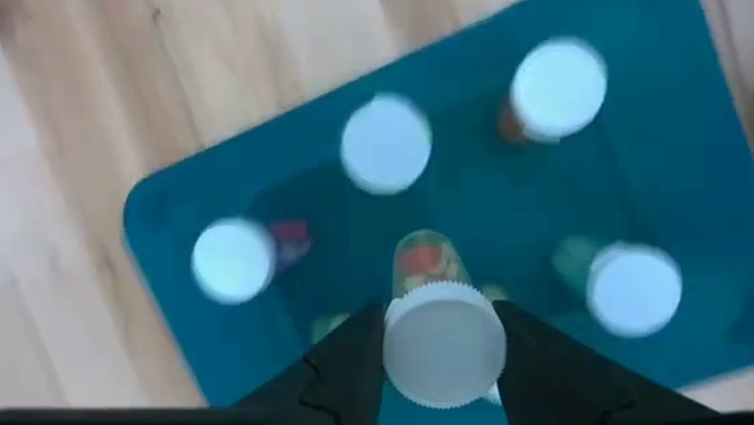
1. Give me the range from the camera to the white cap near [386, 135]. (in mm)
131 mm
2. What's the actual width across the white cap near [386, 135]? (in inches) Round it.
1 in
